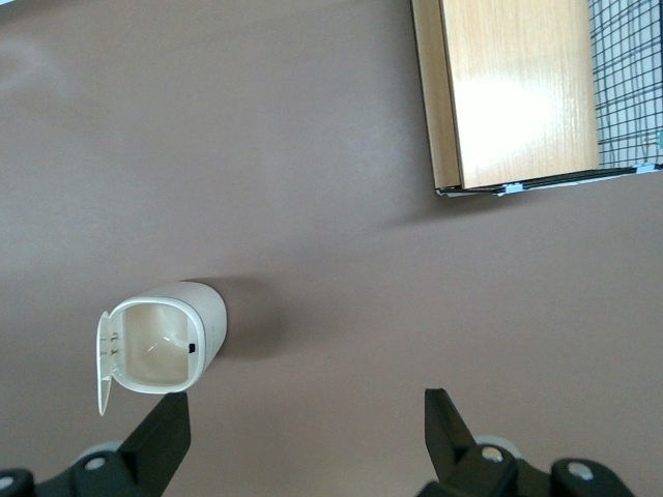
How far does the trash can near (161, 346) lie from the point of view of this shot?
approx. 24.5 inches
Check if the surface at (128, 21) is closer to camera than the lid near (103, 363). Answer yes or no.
no
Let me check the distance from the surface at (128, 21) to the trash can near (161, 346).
approx. 19.5 inches
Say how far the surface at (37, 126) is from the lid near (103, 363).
approx. 15.9 inches
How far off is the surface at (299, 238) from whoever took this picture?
approx. 24.7 inches
